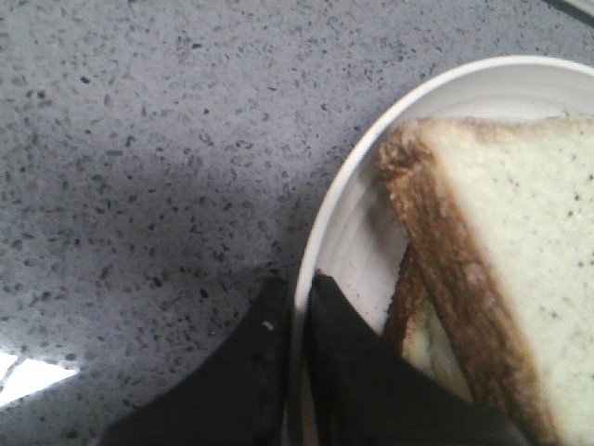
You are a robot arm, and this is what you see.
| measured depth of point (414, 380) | 7.0 centimeters |
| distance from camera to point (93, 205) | 12.2 centimeters |
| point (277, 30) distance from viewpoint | 15.2 centimeters |
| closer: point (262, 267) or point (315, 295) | point (315, 295) |
